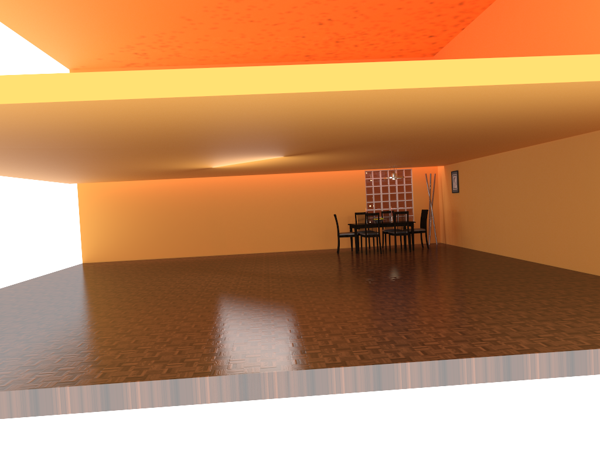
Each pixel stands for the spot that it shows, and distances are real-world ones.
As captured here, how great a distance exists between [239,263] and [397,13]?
518 cm

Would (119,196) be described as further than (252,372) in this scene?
Yes

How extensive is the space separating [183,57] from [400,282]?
703 centimetres

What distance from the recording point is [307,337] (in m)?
4.04

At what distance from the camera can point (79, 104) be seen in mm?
3178

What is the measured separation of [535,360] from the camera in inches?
131

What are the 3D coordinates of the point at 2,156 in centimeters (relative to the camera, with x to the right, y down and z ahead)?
(-319, -74, 557)

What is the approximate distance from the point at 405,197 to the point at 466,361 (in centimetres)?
870

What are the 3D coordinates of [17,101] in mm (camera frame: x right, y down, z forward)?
(-1669, -730, 3075)

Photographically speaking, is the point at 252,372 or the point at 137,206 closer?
the point at 252,372

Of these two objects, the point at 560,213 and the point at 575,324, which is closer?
the point at 575,324

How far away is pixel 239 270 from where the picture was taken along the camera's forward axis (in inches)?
335

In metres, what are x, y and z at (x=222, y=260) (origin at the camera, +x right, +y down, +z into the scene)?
(-1.54, 0.71, 10.38)

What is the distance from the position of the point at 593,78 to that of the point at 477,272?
4.06m

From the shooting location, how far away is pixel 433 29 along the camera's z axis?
975 cm

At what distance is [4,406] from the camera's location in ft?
10.3

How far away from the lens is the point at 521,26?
7709 millimetres

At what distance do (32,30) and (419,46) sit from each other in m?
7.31

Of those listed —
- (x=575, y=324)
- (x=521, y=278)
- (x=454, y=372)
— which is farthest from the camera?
(x=521, y=278)

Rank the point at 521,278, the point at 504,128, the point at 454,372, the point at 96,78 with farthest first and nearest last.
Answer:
the point at 521,278 > the point at 504,128 > the point at 454,372 > the point at 96,78

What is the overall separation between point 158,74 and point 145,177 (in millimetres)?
7228

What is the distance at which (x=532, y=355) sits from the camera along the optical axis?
333 cm

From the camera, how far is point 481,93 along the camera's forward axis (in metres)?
3.50
